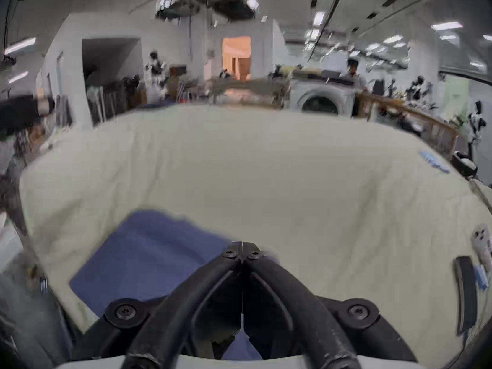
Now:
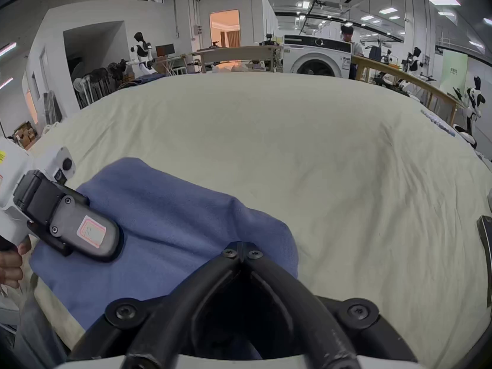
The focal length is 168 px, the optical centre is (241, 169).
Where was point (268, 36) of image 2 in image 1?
[277, 67]
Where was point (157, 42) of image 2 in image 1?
[171, 63]
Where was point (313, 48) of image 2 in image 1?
[319, 84]
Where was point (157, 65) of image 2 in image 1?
[169, 86]
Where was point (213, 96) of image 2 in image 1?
[224, 140]
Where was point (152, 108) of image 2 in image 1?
[168, 146]
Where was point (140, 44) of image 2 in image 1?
[154, 63]
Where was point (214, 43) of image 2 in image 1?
[225, 70]
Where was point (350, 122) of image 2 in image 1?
[342, 176]
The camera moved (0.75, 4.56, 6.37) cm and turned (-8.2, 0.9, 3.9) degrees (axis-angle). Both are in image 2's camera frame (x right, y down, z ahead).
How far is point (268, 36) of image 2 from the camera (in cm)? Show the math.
Match in image 1: (277, 67)
Lens distortion: too large to triangulate
Depth: about 218.9 cm
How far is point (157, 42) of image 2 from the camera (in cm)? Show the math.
Match in image 1: (171, 63)
Lens distortion: too large to triangulate
Depth: about 404.6 cm
